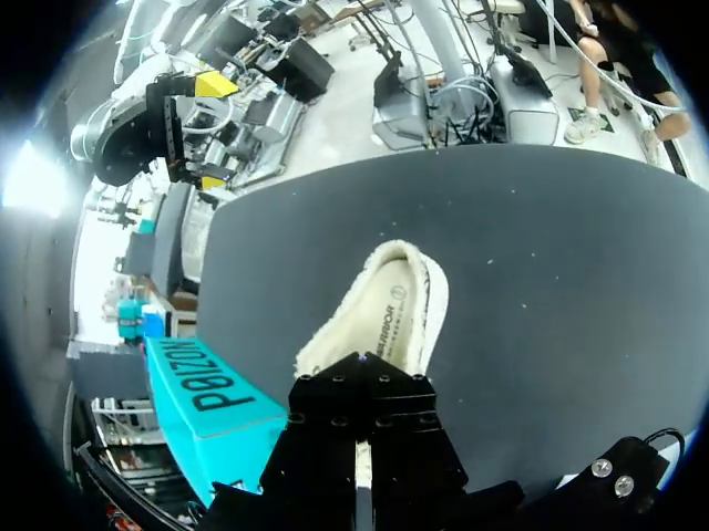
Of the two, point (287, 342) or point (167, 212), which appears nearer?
point (287, 342)

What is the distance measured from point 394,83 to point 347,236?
3.170 feet

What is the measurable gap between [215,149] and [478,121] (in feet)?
9.818

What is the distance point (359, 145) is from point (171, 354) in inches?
54.87

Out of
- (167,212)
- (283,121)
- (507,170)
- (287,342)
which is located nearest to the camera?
(507,170)

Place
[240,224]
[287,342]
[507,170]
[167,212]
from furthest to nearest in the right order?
[167,212]
[240,224]
[287,342]
[507,170]

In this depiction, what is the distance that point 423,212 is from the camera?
0.238 meters

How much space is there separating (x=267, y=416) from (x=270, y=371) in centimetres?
7.8

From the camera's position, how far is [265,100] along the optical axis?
142.7 centimetres

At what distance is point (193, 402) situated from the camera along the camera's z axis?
231mm

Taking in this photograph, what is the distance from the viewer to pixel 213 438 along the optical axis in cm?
18.6

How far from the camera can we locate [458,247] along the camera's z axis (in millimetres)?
214

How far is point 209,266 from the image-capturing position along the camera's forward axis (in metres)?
0.510

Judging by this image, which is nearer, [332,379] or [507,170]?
[332,379]

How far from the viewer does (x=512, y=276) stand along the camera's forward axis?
0.183 metres

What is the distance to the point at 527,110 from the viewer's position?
51.6cm

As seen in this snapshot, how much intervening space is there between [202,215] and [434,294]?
304.5 cm

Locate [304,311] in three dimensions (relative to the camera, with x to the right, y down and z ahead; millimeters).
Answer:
(-76, 53, 306)

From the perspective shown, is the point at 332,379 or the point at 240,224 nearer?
the point at 332,379

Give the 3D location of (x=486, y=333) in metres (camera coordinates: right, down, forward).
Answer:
(0.116, 0.057, 0.188)

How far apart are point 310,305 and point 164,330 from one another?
1200 millimetres

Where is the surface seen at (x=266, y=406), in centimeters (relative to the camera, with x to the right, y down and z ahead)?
(-14.3, 20.5, 29.4)

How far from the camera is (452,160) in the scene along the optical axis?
0.745 feet
